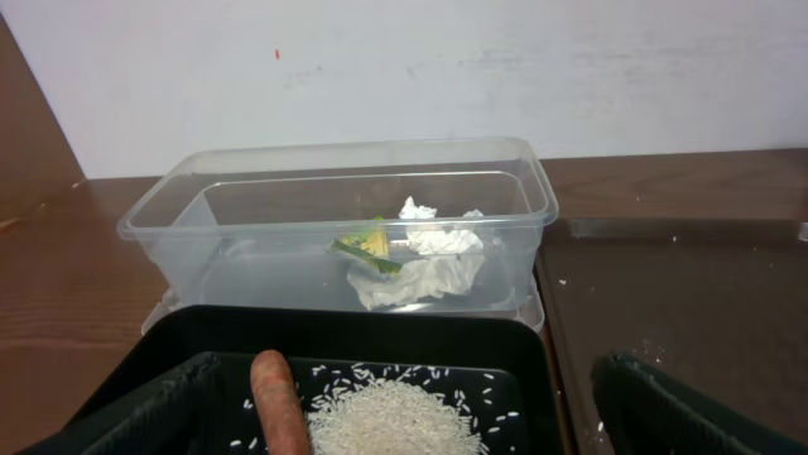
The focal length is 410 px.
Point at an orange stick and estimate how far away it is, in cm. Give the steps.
Pixel: (278, 402)
Opposite edges: (257, 410), (298, 399)
Apparent size = √((298 − 257)² + (410 − 399)²) = 42 px
Physical size ≈ 2.5 cm
Distance from the camera = focal length × physical size ÷ apparent size = 410 × 2.5 ÷ 42 = 24.4 cm
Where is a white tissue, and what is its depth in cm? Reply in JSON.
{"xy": [429, 258], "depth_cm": 29.5}
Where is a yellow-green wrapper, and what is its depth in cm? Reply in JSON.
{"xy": [366, 243], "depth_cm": 28.8}
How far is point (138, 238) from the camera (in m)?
0.293
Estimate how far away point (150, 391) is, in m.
0.071
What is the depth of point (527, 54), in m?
0.541
